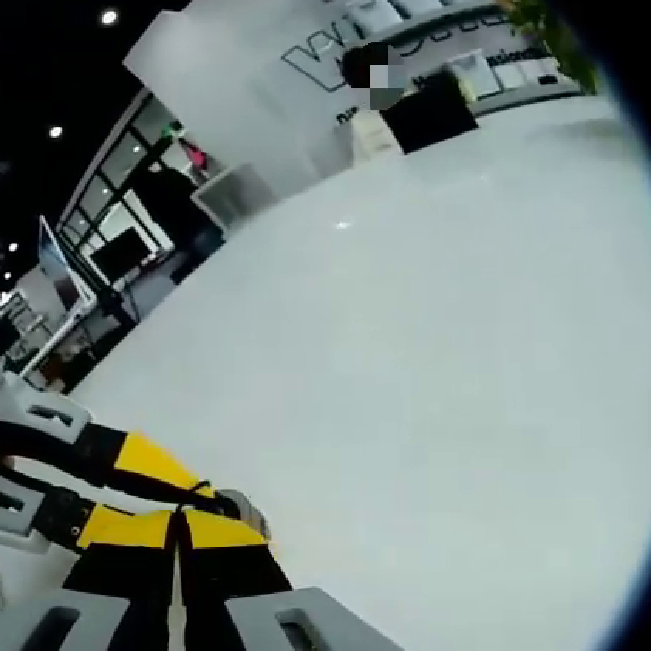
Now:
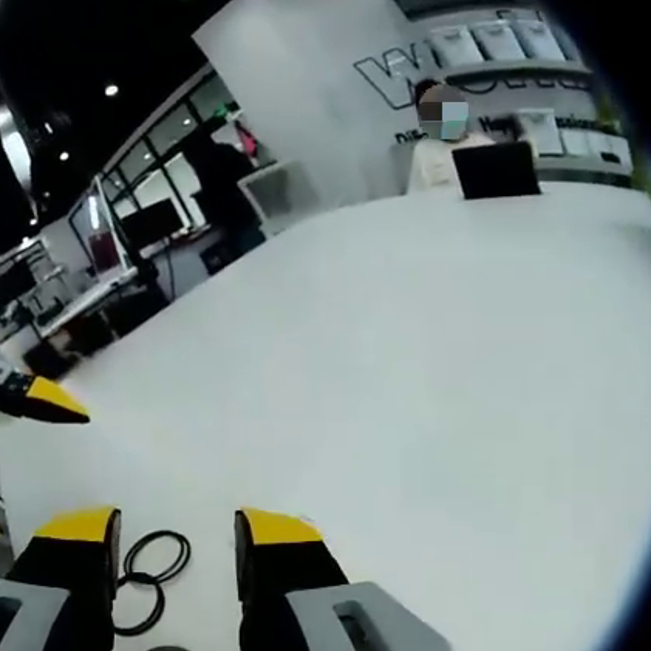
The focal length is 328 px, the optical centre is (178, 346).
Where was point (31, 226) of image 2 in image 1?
[6, 280]
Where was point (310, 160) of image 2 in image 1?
[257, 159]
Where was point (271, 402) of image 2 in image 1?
[220, 389]
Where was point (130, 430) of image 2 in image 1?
hidden
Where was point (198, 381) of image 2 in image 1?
[157, 387]
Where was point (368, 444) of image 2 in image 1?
[316, 405]
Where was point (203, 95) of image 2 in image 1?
[145, 119]
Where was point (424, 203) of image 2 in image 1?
[370, 169]
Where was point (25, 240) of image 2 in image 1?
[3, 295]
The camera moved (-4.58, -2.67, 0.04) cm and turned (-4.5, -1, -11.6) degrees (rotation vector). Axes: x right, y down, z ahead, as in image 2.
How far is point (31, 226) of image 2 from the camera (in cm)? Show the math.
Same point in image 1: (6, 280)
Lens distortion: too large to triangulate
Depth by eye: about 401.0 cm
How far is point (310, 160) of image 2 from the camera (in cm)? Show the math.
Same point in image 1: (257, 159)
Lens distortion: too large to triangulate
Depth by eye: about 205.2 cm
